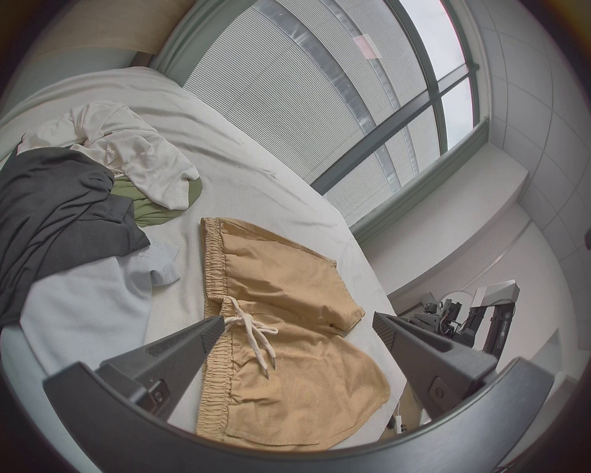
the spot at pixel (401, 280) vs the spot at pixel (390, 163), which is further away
spot at pixel (401, 280)
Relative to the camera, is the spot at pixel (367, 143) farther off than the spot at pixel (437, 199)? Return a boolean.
False
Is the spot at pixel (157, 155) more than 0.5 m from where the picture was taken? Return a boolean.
False
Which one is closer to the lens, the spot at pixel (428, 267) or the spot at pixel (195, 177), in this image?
spot at pixel (195, 177)
